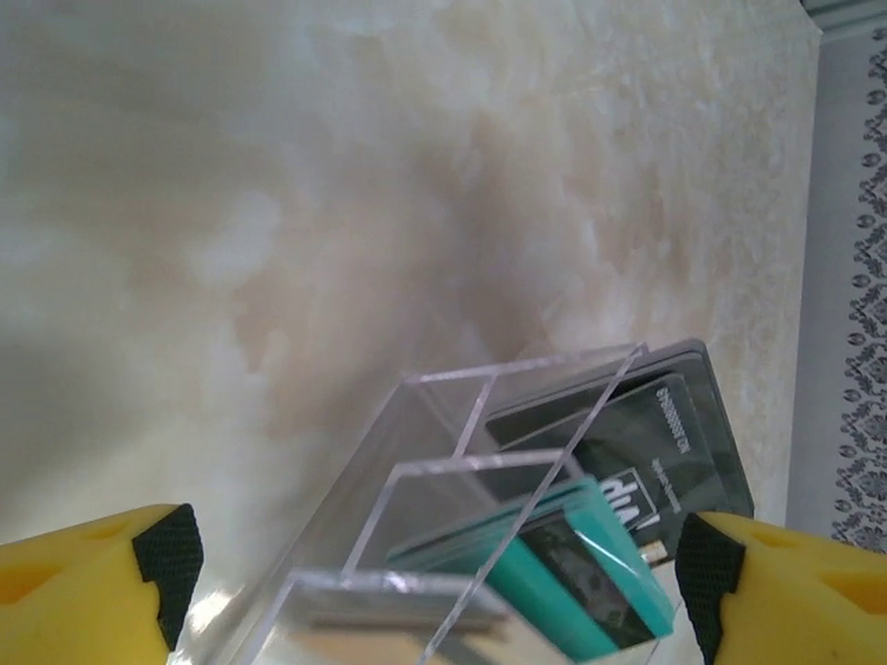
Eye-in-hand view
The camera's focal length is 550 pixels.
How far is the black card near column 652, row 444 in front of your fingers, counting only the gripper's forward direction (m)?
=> 0.044 meters
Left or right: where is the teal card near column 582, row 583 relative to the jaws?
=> right
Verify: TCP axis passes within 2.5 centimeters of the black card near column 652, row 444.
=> no
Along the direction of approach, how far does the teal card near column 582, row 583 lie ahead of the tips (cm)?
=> 3.0 centimeters
